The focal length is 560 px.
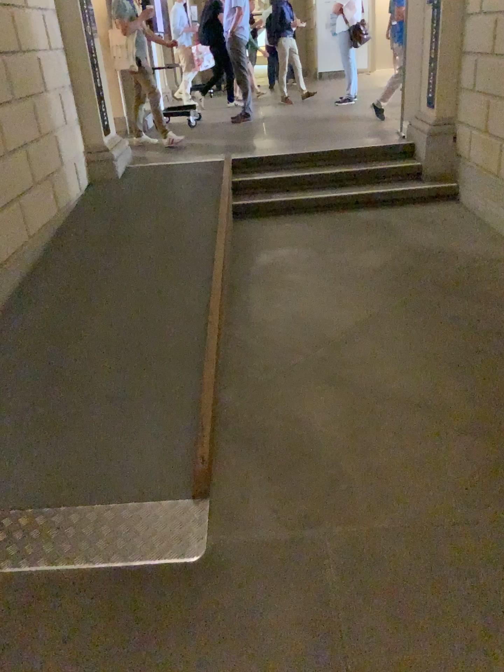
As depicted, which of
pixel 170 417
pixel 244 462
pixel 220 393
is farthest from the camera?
pixel 220 393

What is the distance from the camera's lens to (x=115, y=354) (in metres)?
2.83

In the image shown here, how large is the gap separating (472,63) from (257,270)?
257cm

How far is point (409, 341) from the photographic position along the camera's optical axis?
2934 millimetres

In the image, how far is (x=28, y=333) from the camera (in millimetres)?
3078

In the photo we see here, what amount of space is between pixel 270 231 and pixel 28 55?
221 cm

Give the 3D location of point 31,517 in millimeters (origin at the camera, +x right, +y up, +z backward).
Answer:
(-780, -670, -1984)

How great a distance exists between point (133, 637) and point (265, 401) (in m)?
1.18

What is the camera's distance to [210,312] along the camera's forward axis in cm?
310

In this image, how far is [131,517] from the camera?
196 centimetres

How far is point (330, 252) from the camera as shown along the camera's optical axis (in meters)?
4.22

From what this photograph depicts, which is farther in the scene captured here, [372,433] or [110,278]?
[110,278]

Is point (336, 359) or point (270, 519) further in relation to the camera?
point (336, 359)

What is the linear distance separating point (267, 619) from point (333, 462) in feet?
2.30

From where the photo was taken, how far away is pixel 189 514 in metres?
1.95

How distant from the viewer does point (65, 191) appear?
4477mm

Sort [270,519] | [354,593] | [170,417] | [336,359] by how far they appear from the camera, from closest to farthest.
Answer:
1. [354,593]
2. [270,519]
3. [170,417]
4. [336,359]

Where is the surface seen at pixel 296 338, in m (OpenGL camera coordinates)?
(0.25, -0.05, -3.05)

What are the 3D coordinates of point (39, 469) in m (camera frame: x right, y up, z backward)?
(-0.83, -0.56, -2.20)

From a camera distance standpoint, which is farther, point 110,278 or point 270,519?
point 110,278

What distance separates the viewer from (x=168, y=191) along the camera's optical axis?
16.1 feet

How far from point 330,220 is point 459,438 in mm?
3079

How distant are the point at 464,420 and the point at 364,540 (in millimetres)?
789
